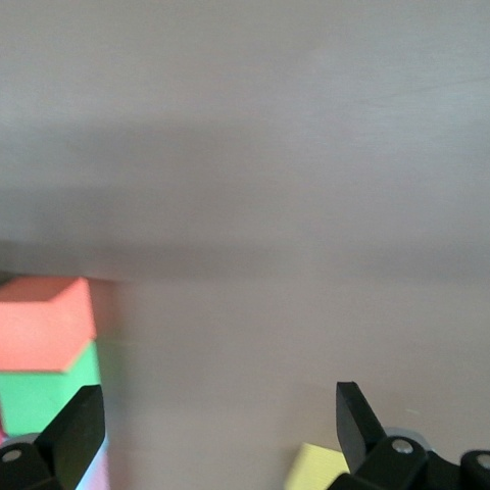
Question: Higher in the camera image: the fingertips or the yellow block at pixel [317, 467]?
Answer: the fingertips

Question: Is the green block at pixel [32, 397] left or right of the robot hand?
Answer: left

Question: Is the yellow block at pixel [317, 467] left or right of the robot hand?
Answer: right

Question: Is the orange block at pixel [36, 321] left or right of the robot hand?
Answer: left

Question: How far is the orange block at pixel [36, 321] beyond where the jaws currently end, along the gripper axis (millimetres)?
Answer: approx. 141 millimetres

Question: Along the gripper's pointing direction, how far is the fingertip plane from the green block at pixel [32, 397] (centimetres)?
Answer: approx. 15.5 centimetres

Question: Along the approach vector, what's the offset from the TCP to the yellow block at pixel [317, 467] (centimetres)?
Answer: approx. 19.3 centimetres

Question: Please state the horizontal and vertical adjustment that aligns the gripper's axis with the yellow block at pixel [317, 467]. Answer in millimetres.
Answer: right 81 millimetres and down 176 millimetres

